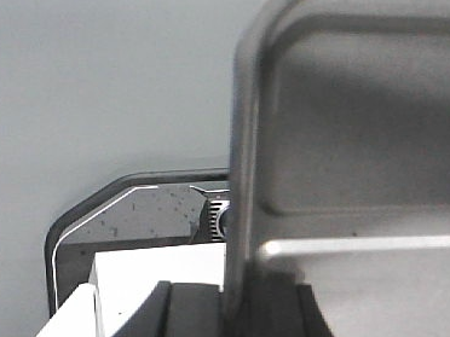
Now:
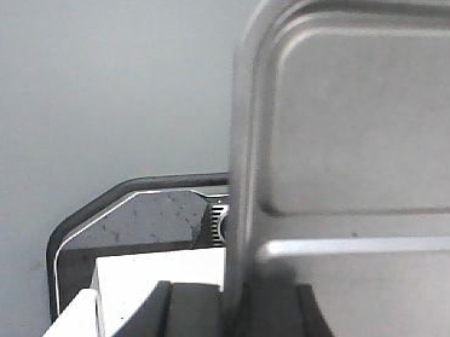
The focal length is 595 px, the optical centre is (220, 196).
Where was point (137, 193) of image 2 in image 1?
[135, 189]
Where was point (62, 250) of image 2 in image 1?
[60, 245]
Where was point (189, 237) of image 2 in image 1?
[187, 232]
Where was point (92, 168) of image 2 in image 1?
[90, 162]
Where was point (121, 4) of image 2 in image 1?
out of view
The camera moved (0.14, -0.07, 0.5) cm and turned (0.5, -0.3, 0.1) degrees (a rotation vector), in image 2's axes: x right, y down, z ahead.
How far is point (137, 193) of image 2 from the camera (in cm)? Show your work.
Match in image 1: (135, 189)
Lens distortion: small
With the camera's turn undone = (135, 189) rotated by (-0.5, 0.3, -0.1) degrees = (138, 194)
Disparity in x = 138 - 137 = 1 px, too small to triangulate
Depth ~ 96.9 cm
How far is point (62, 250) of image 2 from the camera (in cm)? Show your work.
Match in image 1: (60, 245)
Lens distortion: small
With the camera's turn undone = (60, 245) rotated by (-0.5, 0.3, -0.1) degrees = (63, 250)
Disparity in x = 63 - 62 = 1 px, too small to triangulate
Depth ~ 95.3 cm
